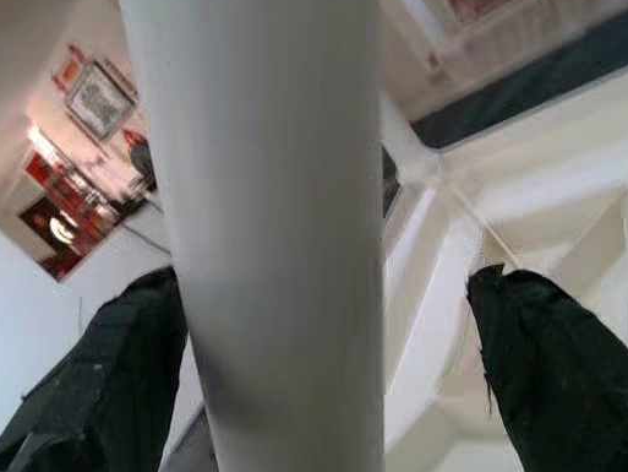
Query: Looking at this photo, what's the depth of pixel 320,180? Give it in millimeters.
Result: It's roughly 71 millimeters from the lens.
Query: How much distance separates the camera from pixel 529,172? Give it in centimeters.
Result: Pixel 529,172 sits about 45.8 centimeters away.
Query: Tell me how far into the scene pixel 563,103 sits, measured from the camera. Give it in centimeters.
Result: Roughly 46.4 centimeters.
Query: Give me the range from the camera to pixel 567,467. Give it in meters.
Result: About 0.070 meters.
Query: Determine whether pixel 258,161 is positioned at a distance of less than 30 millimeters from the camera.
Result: no
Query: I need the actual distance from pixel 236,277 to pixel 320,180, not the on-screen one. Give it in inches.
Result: 0.7 inches
